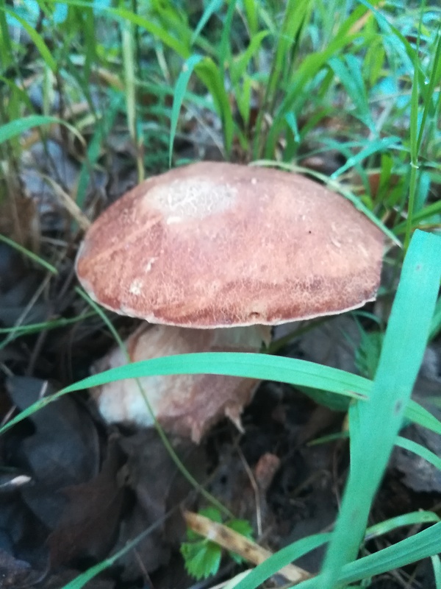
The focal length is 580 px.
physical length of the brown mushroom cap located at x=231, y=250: 11 centimeters
